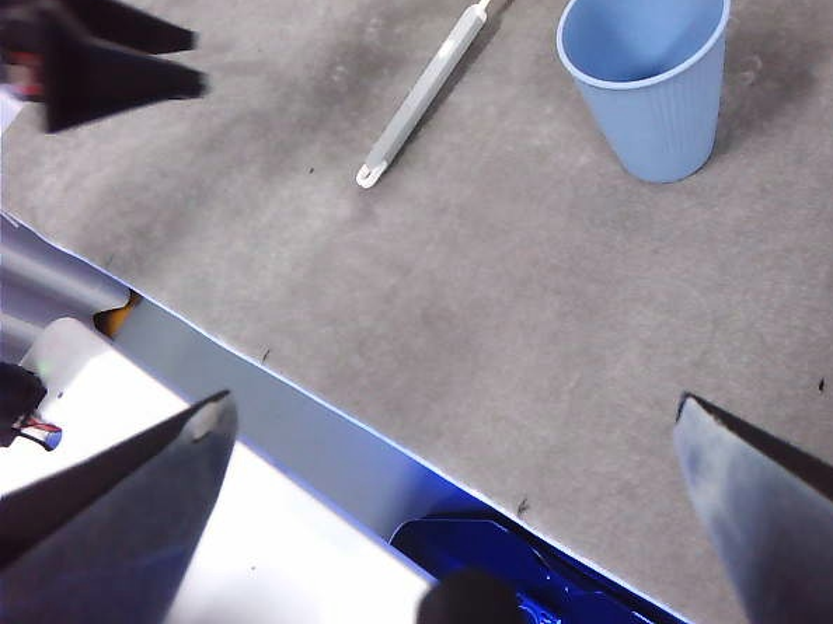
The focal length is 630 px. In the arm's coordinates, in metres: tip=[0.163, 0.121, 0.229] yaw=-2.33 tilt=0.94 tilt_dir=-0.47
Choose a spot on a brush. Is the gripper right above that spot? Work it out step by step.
Brush: pixel (428, 90)
Where the gripper would land: (615, 545)
Gap right in the picture ≈ -0.101 m
Gap up in the picture ≈ 0.321 m
Picture right, in the arm's axes = (cos(yaw), sin(yaw)) = (cos(-2.33), sin(-2.33)) = (-0.688, -0.725)
Picture up, in the arm's axes = (-sin(yaw), cos(yaw)) = (0.725, -0.688)
Move = gap right × picture right + gap up × picture up = -0.101 × (-0.688, -0.725) + 0.321 × (0.725, -0.688) = (0.302, -0.148) m
Target = tip + move = (0.163, 0.121) + (0.302, -0.148) = (0.465, -0.027) m
Distance to move = √(0.302² + (-0.148)²) = 0.336 m
Lined up (within 0.02 m)? 0.336 ≥ 0.02, so no
